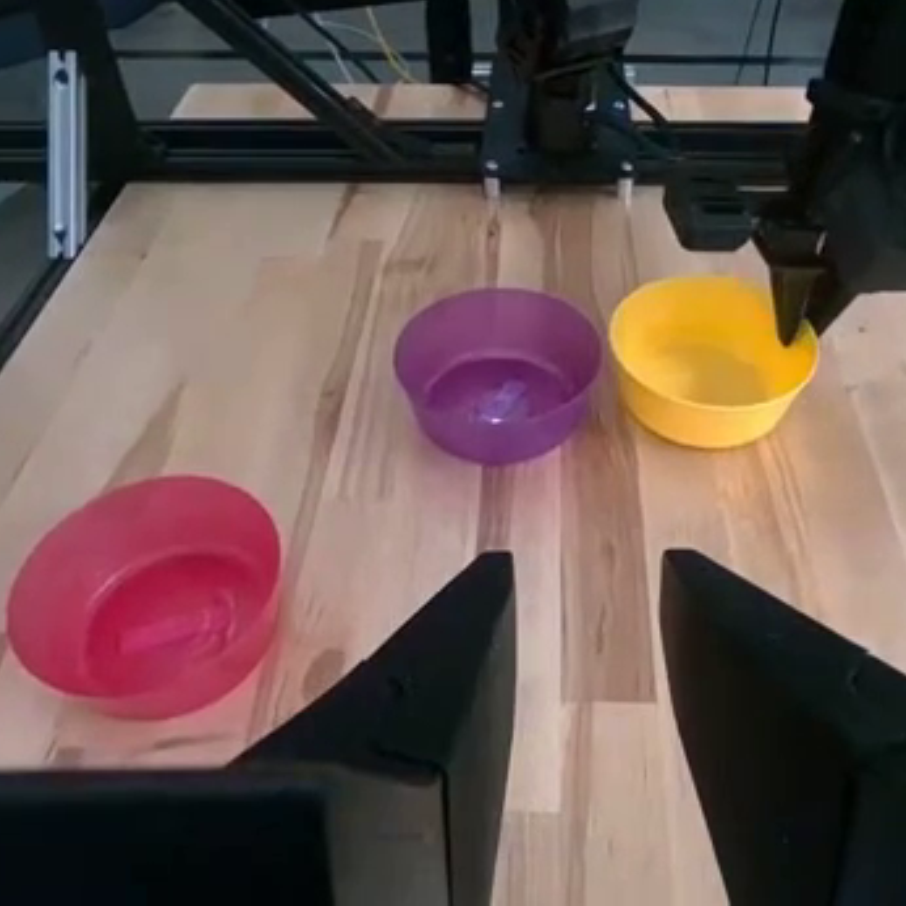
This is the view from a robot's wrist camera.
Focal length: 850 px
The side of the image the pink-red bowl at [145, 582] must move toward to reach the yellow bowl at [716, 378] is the right.
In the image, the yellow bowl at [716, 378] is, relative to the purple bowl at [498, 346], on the right.
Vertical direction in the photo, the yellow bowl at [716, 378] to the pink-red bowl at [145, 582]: down.
